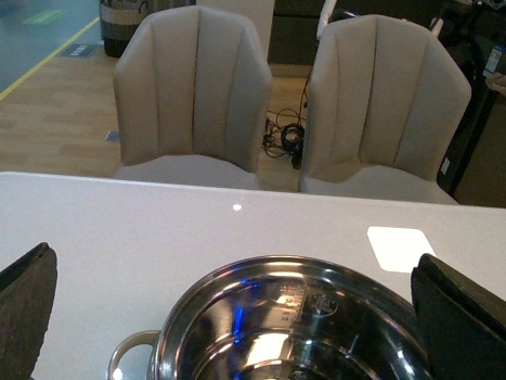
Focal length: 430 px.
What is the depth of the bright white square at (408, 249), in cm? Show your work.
Real span ~ 9.5 cm
Edges: (373, 249), (432, 249)
Span in the image = 432 - 373 = 59 px
Depth = focal length * real span / span in the image = 430 * 9.5 / 59 = 69.2 cm
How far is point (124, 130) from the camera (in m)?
1.384
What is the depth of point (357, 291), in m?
0.393
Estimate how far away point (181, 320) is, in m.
0.364
